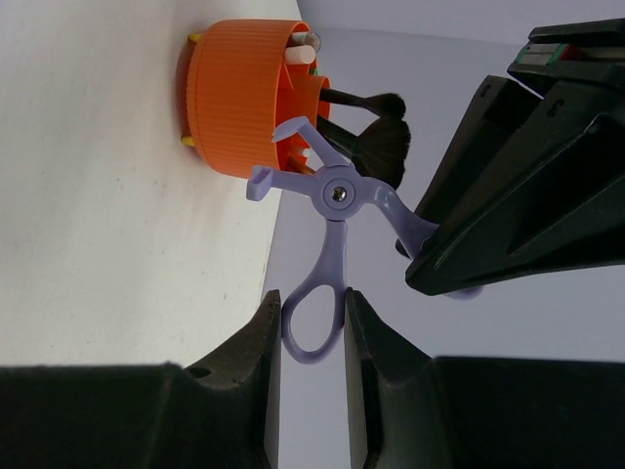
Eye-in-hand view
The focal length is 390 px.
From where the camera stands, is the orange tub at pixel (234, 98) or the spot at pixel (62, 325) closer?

The spot at pixel (62, 325).

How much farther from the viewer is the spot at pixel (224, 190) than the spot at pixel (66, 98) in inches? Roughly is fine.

~9 in.

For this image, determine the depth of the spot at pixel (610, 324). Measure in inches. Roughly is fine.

~23 in.

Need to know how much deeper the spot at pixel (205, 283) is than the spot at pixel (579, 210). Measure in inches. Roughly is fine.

~13 in.

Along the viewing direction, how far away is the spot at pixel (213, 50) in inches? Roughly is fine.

~12 in.

